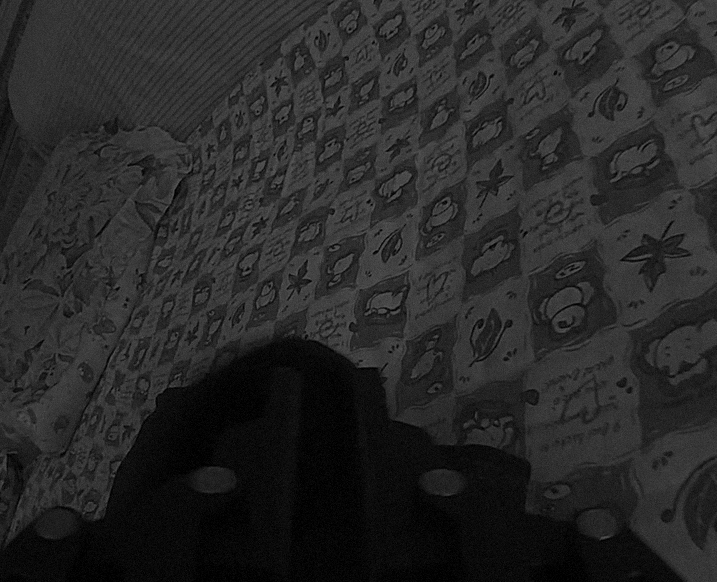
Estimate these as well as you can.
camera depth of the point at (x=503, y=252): 24.2 centimeters
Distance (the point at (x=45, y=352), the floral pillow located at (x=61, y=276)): 10.6 centimeters
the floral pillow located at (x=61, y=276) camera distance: 60.7 centimeters
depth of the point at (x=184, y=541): 6.8 centimeters
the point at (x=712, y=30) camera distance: 17.9 centimeters
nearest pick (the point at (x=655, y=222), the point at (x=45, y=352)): the point at (x=655, y=222)
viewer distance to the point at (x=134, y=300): 66.0 centimeters
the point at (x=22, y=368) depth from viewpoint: 57.8 centimeters
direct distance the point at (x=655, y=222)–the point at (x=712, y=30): 11.1 centimeters
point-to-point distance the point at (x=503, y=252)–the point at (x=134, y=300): 56.4 centimeters
